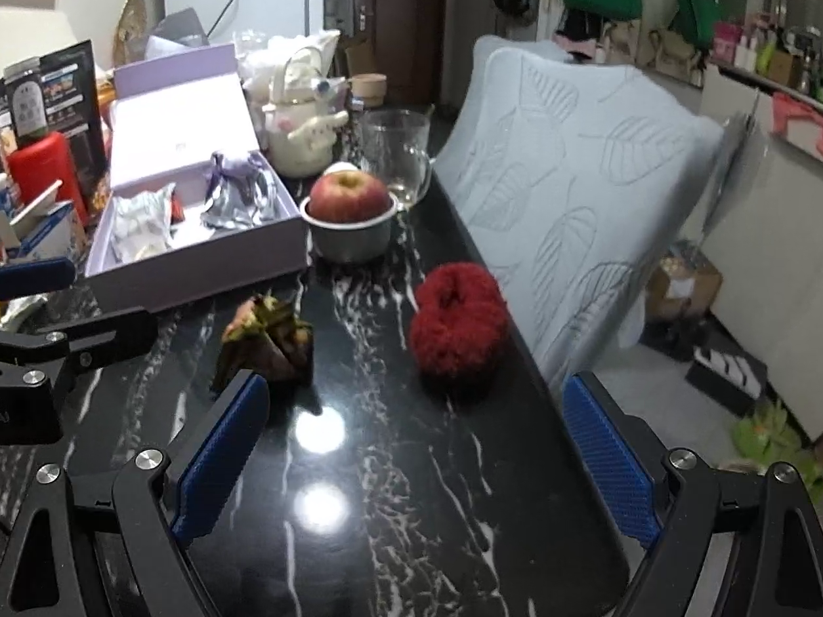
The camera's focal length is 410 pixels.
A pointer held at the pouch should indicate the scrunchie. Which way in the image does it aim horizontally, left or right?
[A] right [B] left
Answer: [A]
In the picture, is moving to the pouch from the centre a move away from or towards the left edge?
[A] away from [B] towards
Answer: [B]
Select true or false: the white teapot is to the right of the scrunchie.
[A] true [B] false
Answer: [B]
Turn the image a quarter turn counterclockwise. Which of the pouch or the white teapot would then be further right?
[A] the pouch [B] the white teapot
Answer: [A]
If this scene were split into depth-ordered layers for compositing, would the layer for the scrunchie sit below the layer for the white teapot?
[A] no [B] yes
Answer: [A]
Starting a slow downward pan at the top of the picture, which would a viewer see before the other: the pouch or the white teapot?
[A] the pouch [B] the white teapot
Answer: [B]
